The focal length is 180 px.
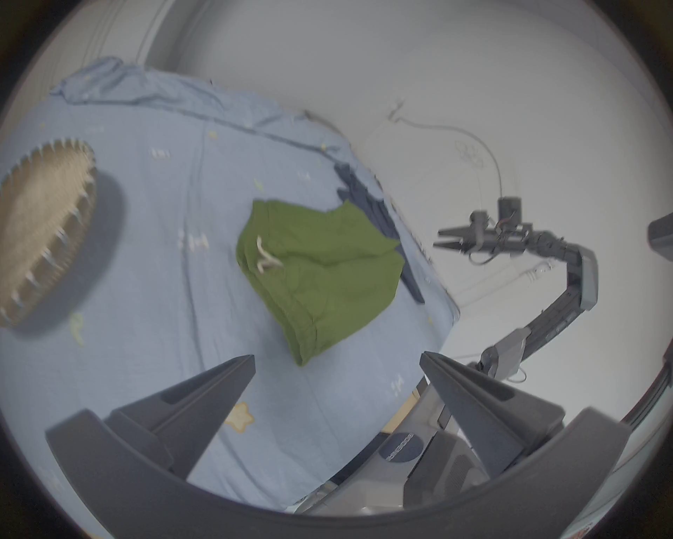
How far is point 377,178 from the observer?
3.823 feet

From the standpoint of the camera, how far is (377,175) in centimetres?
117.0

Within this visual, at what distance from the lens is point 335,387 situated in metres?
0.250

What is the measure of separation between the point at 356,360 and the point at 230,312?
22.3cm

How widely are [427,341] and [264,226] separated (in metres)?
0.538

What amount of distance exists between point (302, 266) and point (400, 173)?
107.4 cm

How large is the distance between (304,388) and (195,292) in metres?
0.193

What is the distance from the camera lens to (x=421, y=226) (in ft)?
3.209

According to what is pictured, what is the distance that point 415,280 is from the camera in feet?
2.199

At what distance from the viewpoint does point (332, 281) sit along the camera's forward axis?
1.168 feet

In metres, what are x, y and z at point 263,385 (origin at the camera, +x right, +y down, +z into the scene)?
(-0.093, 0.144, 0.192)

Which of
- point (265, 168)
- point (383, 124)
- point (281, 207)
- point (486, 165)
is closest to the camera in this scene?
point (281, 207)

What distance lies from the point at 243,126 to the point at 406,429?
3.020ft

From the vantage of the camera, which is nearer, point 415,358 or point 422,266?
point 415,358

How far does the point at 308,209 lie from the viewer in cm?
42.2

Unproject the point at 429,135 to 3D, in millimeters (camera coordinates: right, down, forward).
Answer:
(566, -823, 885)

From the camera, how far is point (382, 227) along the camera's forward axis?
0.713 metres

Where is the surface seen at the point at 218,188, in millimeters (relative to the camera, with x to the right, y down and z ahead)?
(-236, -160, 300)

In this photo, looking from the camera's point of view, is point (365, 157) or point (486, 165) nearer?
point (486, 165)

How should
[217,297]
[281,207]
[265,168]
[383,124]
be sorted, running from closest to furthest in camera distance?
[217,297] → [281,207] → [265,168] → [383,124]

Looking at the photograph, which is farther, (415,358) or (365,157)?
(365,157)

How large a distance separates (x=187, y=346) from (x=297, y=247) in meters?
0.209

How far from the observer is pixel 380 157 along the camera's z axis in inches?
44.81
